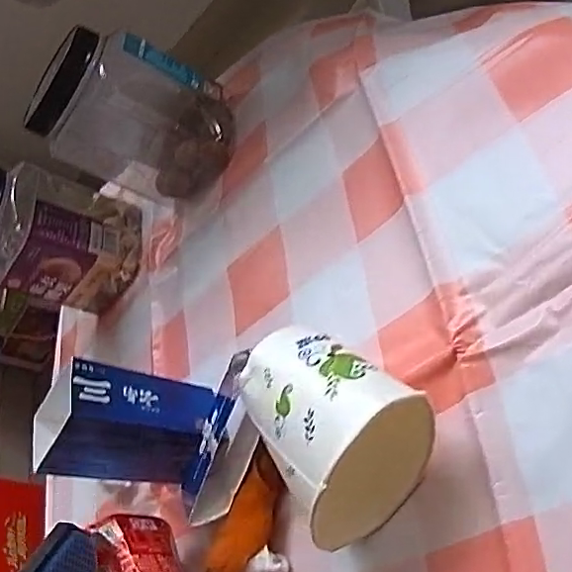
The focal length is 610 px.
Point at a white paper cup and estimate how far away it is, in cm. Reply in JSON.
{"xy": [348, 435], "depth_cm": 22.3}
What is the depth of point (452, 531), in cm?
24.3
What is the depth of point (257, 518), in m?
0.31
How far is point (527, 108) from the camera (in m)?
0.27
